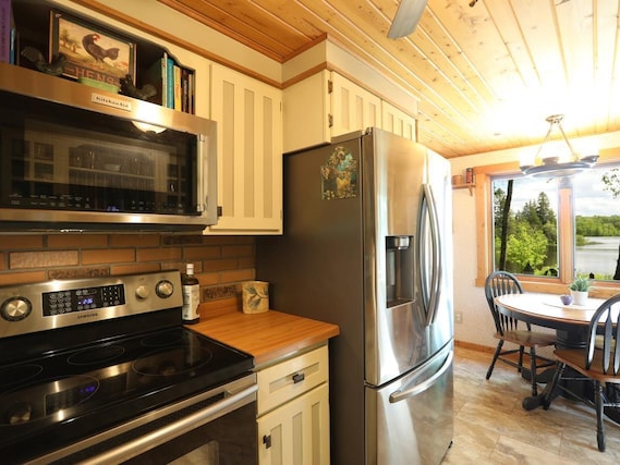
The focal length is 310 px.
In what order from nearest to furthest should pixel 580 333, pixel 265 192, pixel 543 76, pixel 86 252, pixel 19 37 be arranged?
pixel 19 37, pixel 86 252, pixel 265 192, pixel 543 76, pixel 580 333

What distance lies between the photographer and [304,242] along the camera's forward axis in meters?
1.62

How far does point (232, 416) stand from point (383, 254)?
2.76 feet

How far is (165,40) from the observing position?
1.24 metres

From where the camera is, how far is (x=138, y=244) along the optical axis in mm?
1430

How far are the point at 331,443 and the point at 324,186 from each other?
122cm

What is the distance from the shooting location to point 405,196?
151 centimetres

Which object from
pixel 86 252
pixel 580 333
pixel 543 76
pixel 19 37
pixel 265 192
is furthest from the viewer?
pixel 580 333

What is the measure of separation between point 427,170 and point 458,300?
2.79m

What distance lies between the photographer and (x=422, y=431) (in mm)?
1604

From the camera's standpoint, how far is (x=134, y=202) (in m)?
1.08

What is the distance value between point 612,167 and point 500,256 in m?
1.35

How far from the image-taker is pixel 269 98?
1.64 metres

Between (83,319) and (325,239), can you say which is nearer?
(83,319)

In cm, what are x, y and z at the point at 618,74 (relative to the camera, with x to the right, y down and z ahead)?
(187, -96, 194)

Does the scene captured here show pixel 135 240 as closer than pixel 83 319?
No

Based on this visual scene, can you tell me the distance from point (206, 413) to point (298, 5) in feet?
5.17

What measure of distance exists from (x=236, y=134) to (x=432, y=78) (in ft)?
4.37

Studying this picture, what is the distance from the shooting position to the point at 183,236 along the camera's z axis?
5.21ft

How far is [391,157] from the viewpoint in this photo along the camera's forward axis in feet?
4.69

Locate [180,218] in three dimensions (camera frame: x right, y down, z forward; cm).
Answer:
(-50, -5, 119)

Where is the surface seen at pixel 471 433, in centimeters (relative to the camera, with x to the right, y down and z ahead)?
(111, 139, 218)

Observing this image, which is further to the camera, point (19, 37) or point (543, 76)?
point (543, 76)
